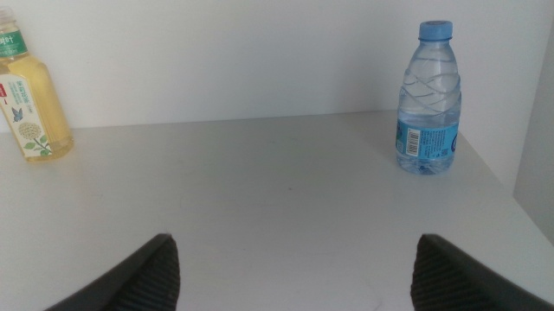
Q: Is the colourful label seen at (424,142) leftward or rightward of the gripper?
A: Right
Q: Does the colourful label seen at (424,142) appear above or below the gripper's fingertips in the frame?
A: Above
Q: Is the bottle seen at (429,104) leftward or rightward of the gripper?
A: Right
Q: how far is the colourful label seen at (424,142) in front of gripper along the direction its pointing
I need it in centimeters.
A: 30.0cm
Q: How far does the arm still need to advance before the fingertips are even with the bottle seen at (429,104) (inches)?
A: 11.8in
